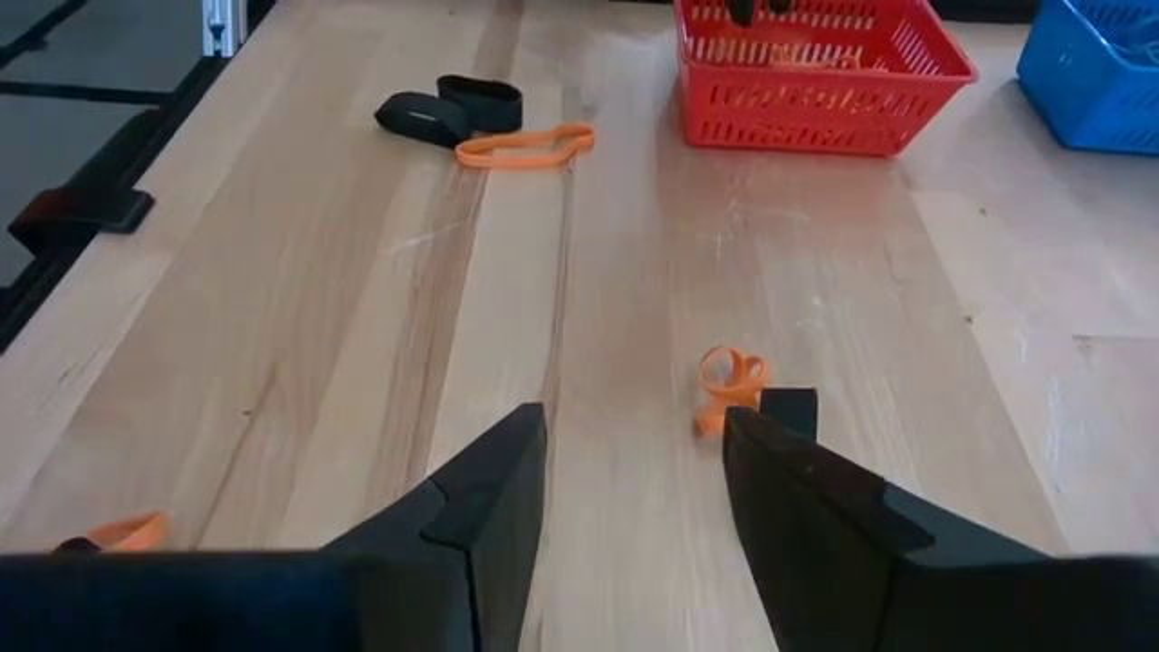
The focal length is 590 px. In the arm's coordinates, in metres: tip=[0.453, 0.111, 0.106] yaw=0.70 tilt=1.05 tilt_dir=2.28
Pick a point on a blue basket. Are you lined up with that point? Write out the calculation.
Blue basket: pixel (1089, 78)
Going straight down, the gripper lands at: (617, 596)
Offset right in the picture ≈ 0.278 m
Offset up in the picture ≈ 0.268 m
Picture right, in the arm's axes = (cos(yaw), sin(yaw)) = (cos(0.70), sin(0.70)) = (0.765, 0.644)
Picture up, in the arm's axes = (-sin(yaw), cos(yaw)) = (-0.644, 0.765)
Move = offset right · picture right + offset up · picture up = 0.278 · (0.765, 0.644) + 0.268 · (-0.644, 0.765) = (0.040, 0.384) m
New position = tip + move = (0.453, 0.111) + (0.040, 0.384) = (0.493, 0.495) m
Length of the move = √(0.040² + 0.384²) = 0.386 m
Lined up (within 0.02 m)? 0.386 ≥ 0.02, so no
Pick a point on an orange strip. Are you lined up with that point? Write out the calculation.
Orange strip: pixel (477, 151)
Going straight down, the gripper lands at: (617, 596)
Offset right in the picture ≈ -0.072 m
Offset up in the picture ≈ 0.230 m
Picture right, in the arm's axes = (cos(yaw), sin(yaw)) = (cos(0.70), sin(0.70)) = (0.765, 0.644)
Picture up, in the arm's axes = (-sin(yaw), cos(yaw)) = (-0.644, 0.765)
Move = offset right · picture right + offset up · picture up = -0.072 · (0.765, 0.644) + 0.230 · (-0.644, 0.765) = (-0.203, 0.130) m
New position = tip + move = (0.453, 0.111) + (-0.203, 0.130) = (0.250, 0.241) m
Length of the move = √((-0.203)² + 0.130²) = 0.241 m
Lined up (within 0.02 m)? 0.241 ≥ 0.02, so no
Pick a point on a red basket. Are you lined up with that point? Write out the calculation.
Red basket: pixel (826, 80)
Going straight down, the gripper lands at: (617, 596)
Offset right in the picture ≈ 0.113 m
Offset up in the picture ≈ 0.234 m
Picture right, in the arm's axes = (cos(yaw), sin(yaw)) = (cos(0.70), sin(0.70)) = (0.765, 0.644)
Picture up, in the arm's axes = (-sin(yaw), cos(yaw)) = (-0.644, 0.765)
Move = offset right · picture right + offset up · picture up = 0.113 · (0.765, 0.644) + 0.234 · (-0.644, 0.765) = (-0.064, 0.252) m
New position = tip + move = (0.453, 0.111) + (-0.064, 0.252) = (0.389, 0.363) m
Length of the move = √((-0.064)² + 0.252²) = 0.260 m
Lined up (within 0.02 m)? 0.260 ≥ 0.02, so no
